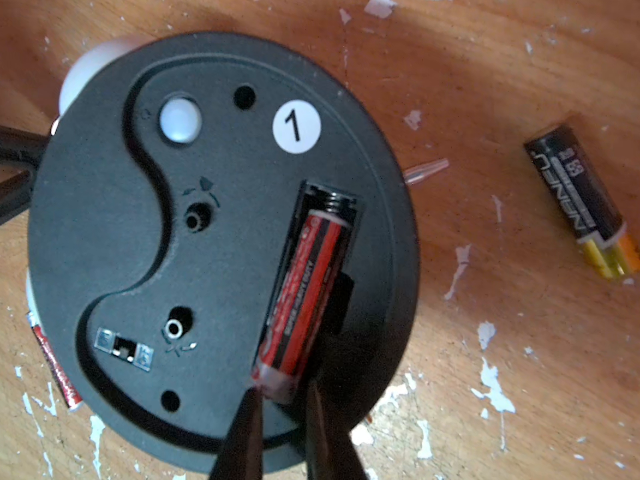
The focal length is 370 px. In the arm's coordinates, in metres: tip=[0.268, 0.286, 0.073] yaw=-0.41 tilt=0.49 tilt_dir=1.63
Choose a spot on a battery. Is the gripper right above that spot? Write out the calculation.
Battery: pixel (306, 285)
Where the gripper would land: (293, 399)
Offset right in the image ~ 0.004 m
Offset up in the image ~ 0.029 m
Image right, in the arm's axes = (cos(yaw), sin(yaw)) = (cos(-0.41), sin(-0.41)) = (0.917, -0.399)
Image up, in the arm's axes = (-sin(yaw), cos(yaw)) = (0.399, 0.917)
Move = offset right * image right + offset up * image up = 0.004 * (0.917, -0.399) + 0.029 * (0.399, 0.917) = (0.015, 0.025) m
Target = tip + move = (0.268, 0.286) + (0.015, 0.025) = (0.283, 0.311) m
Distance to move = sqrt(0.015**2 + 0.025**2) = 0.029 m
Lined up (within 0.02 m)? 0.029 >= 0.02, so no
